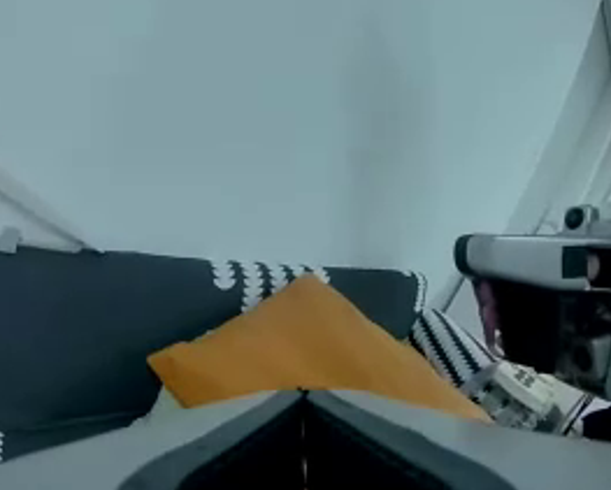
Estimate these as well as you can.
Q1. Compare the depth of pixel <247, 372> and pixel <454, 337>; which is closer to the camera?
A1. pixel <247, 372>

Q2. Which is at less depth: pixel <168, 305> or pixel <426, 131>?
A2. pixel <168, 305>

Q3. I need to know: is pixel <182, 198> over 9.8 inches from the camera? (Y/N)
A3. Y

Q4. How far into the scene is pixel <182, 330>, counting from the camera? A rough figure will do.
A4. 23 inches

